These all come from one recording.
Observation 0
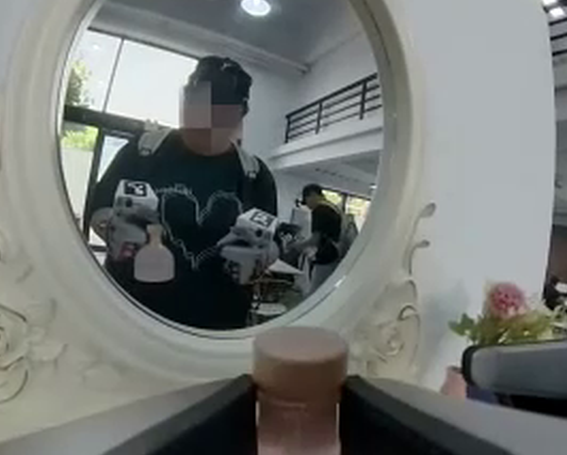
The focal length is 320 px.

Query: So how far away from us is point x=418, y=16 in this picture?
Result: 49.7 cm
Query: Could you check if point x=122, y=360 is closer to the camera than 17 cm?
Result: no
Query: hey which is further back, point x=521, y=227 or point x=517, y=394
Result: point x=521, y=227
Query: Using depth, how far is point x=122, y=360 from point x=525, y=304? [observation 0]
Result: 59.7 cm
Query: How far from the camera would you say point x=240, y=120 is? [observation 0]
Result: 40.4 cm
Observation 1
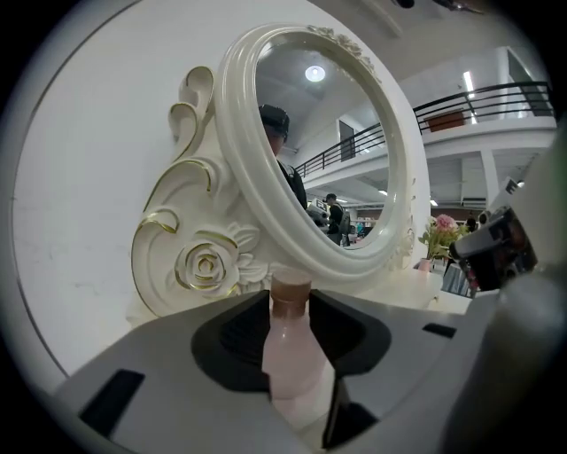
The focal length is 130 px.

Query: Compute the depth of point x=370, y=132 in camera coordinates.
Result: 293.5 cm
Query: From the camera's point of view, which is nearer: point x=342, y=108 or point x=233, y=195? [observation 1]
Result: point x=233, y=195
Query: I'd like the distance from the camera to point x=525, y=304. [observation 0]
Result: 46.0 cm
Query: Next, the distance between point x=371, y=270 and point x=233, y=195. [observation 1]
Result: 27.2 cm
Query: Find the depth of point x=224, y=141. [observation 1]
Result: 11.6 cm
